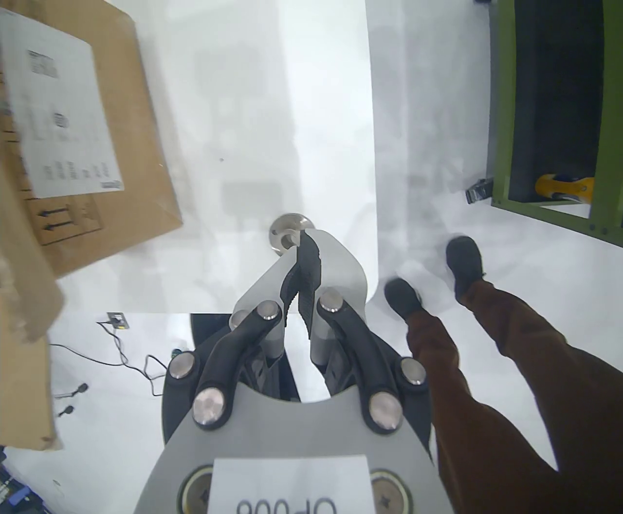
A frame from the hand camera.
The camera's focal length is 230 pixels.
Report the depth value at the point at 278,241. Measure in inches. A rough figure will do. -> Roughly 10 inches.
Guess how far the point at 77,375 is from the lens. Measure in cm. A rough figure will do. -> Roughly 148 centimetres.
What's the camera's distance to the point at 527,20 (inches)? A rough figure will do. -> Roughly 19 inches.
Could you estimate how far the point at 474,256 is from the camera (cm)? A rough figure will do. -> Roughly 79 centimetres.
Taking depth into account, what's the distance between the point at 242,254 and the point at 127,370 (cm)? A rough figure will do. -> Roughly 161 centimetres.
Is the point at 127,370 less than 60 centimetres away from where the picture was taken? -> No.
